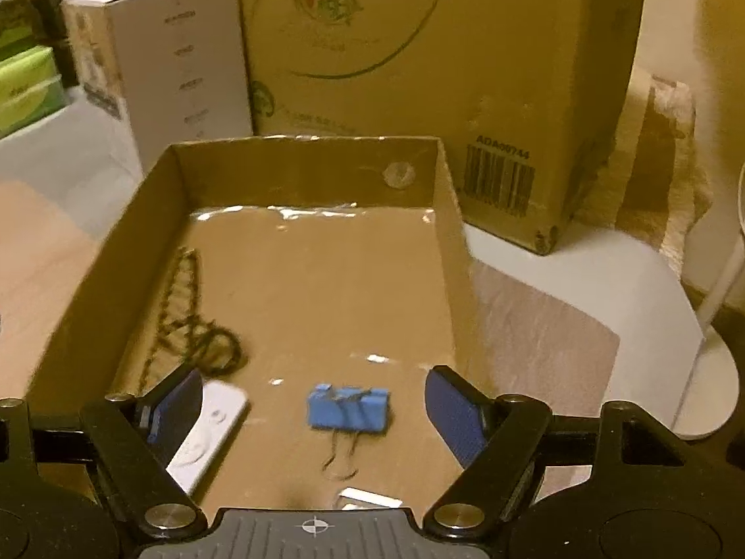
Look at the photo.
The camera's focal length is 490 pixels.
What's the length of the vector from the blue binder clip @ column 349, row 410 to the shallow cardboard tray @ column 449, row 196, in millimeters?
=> 148
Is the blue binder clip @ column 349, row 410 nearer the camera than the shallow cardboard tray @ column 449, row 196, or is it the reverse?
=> blue binder clip
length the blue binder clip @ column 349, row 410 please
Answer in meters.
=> 0.042
